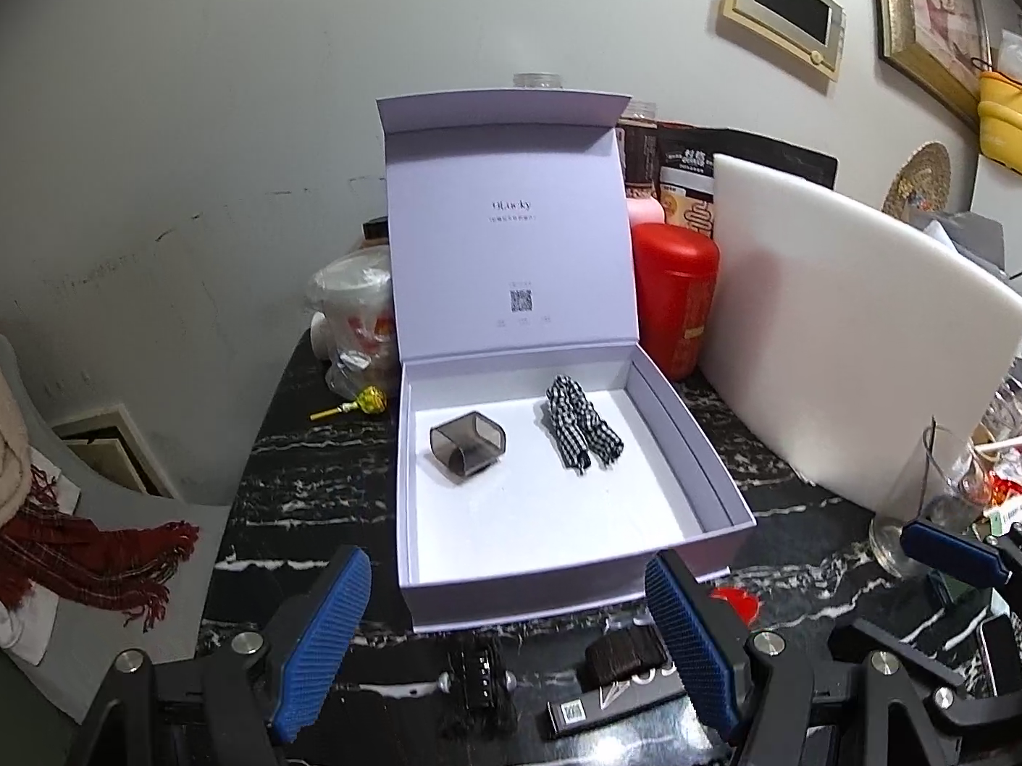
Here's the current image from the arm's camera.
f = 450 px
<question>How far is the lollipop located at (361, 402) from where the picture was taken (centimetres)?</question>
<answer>Around 41.1 centimetres.</answer>
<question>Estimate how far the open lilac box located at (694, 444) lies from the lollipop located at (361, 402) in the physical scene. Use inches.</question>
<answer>Roughly 11.8 inches in a straight line.</answer>
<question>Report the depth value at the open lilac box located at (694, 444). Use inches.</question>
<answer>12.7 inches or so.</answer>
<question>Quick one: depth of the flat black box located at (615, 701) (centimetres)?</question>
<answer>The camera is 20.2 centimetres from the flat black box located at (615, 701).</answer>
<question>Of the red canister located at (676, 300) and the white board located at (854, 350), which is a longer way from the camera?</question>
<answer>The red canister, it's more distant.</answer>
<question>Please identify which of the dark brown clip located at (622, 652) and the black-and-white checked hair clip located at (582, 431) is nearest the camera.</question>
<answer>The dark brown clip is in front.</answer>
